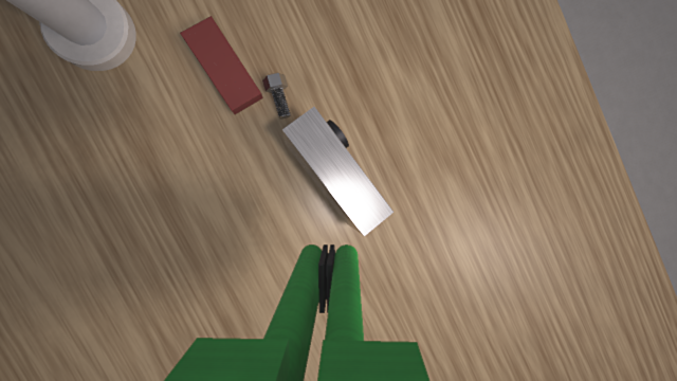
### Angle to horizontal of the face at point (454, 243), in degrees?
0 deg.

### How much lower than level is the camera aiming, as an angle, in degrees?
81 deg.

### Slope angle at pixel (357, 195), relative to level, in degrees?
0 deg.

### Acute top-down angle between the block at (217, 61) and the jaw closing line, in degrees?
57 deg.

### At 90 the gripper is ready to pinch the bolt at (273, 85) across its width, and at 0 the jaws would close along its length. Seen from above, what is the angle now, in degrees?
74 deg.

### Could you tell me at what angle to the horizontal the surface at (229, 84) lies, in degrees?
0 deg.

